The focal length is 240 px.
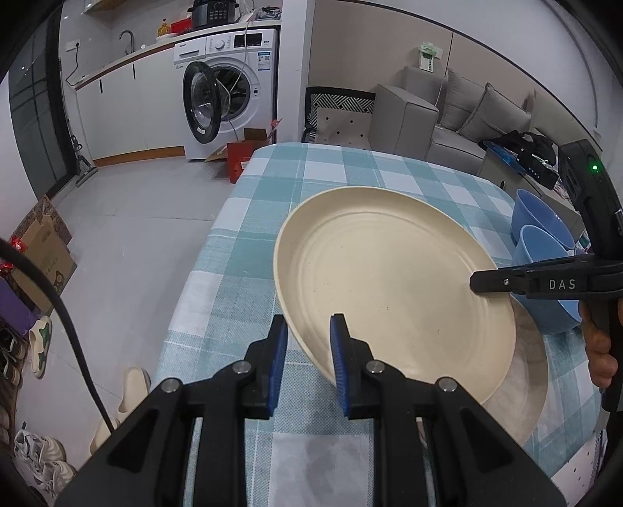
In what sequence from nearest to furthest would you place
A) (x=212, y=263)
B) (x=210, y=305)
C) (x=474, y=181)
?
1. (x=210, y=305)
2. (x=212, y=263)
3. (x=474, y=181)

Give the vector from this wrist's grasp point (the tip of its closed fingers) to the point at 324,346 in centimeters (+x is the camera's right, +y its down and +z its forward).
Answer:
(0.8, 1.6, 0.1)

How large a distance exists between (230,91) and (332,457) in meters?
1.482

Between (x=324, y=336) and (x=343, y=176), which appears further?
(x=343, y=176)

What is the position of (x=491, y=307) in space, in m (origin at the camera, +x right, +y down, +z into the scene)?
(0.155, 0.041, 0.158)

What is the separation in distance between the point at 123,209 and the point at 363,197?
141.5 centimetres

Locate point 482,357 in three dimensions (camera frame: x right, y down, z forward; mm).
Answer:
(126, 72, 130)

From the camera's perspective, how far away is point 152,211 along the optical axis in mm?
1038

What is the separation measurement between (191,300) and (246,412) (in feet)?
0.620

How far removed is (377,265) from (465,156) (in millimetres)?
1258

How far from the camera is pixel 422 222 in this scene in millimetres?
216

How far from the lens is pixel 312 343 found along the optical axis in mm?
129

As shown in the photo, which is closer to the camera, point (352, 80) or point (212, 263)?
point (212, 263)

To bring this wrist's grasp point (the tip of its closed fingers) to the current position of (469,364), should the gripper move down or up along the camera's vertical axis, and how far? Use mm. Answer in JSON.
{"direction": "down", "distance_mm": 40}

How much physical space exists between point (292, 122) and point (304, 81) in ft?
1.086

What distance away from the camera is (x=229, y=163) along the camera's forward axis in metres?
1.107

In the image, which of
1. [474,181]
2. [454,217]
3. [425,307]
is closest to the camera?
[425,307]

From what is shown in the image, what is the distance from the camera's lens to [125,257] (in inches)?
32.37

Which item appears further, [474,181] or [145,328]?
[145,328]

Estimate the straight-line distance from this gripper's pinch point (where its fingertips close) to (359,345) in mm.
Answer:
42

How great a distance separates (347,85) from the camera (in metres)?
1.430

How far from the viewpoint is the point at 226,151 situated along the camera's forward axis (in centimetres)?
112.3

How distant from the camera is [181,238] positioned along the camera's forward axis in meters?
0.925

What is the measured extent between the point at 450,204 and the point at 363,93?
5.079 ft

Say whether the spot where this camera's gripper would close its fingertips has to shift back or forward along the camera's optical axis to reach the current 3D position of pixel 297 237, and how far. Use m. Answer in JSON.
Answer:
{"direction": "forward", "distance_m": 0.037}

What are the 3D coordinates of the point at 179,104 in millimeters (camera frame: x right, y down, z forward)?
(-849, -1006, 1141)

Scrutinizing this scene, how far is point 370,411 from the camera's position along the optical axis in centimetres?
6.5
